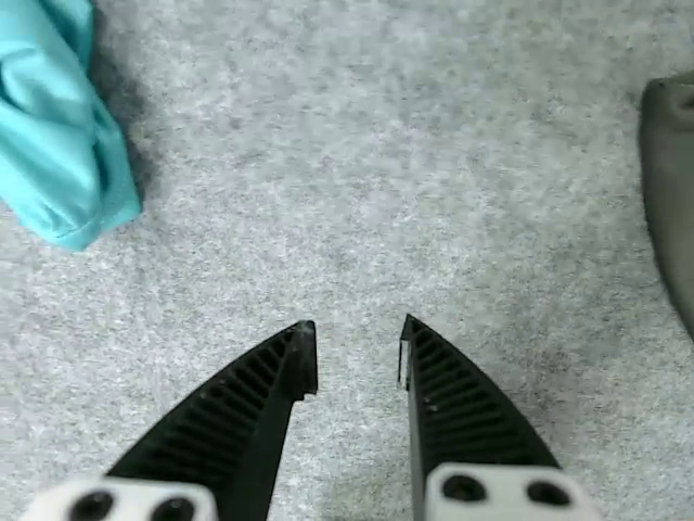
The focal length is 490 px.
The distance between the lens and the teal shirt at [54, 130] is 16.0 centimeters.
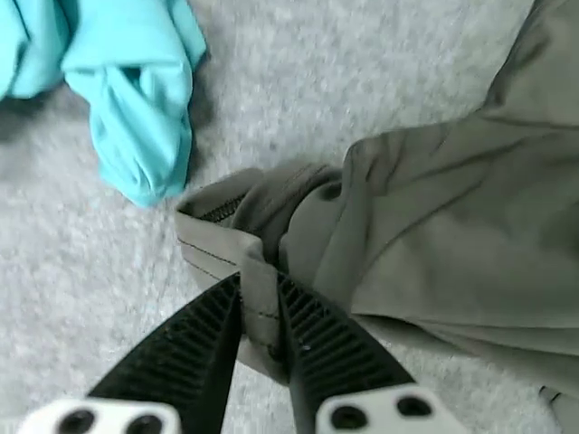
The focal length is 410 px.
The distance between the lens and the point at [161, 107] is 18.5 centimeters.
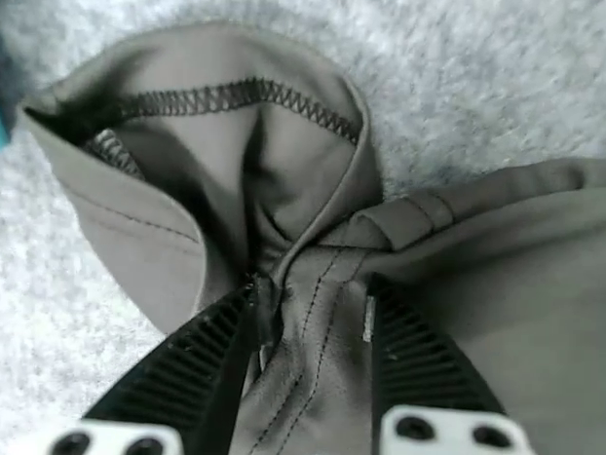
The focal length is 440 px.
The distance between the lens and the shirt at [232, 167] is 11.4 centimeters.
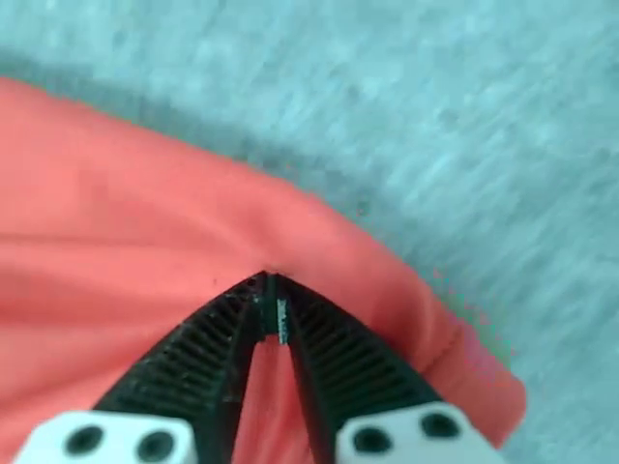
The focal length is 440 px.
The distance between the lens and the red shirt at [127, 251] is 11.7 centimeters.
